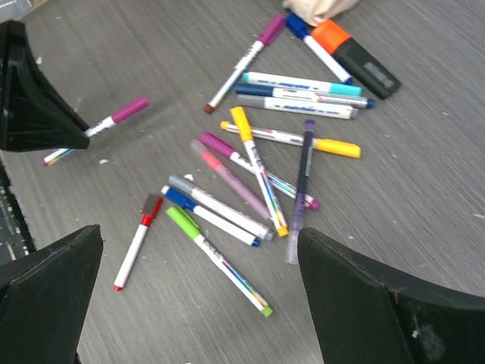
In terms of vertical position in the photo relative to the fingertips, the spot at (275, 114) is further up.
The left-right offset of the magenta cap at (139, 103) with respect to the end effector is 3 in to the left.
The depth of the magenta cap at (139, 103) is 15 in.
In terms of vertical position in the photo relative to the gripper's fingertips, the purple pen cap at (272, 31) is further up.
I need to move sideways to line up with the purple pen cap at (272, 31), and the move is 3 in to the right.
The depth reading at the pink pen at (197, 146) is 14 in.
